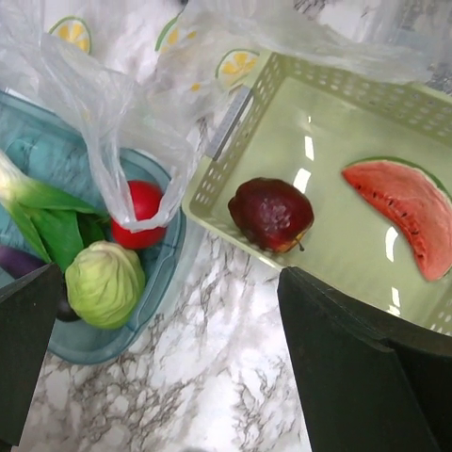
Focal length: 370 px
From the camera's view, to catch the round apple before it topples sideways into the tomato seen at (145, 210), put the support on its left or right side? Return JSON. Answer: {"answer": "left"}
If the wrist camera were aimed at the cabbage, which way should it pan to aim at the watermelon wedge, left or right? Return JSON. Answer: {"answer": "right"}
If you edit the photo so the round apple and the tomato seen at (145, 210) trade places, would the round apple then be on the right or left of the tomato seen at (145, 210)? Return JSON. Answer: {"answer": "left"}
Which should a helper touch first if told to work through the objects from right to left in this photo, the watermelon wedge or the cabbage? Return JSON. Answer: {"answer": "the watermelon wedge"}
